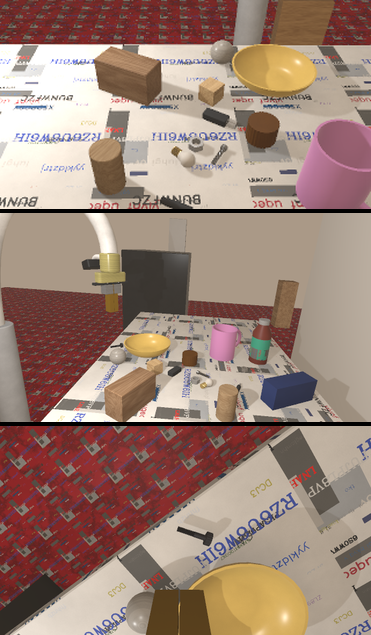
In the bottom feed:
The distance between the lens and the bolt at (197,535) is 9.2 inches.
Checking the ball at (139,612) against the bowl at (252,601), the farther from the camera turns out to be the bowl.
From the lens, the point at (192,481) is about 41.3 inches away.
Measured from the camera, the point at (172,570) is 10.1 inches away.
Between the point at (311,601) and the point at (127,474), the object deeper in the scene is the point at (127,474).
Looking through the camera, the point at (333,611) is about 10.8 inches away.
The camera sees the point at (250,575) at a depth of 9.9 inches.
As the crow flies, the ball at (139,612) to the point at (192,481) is 34.7 inches.
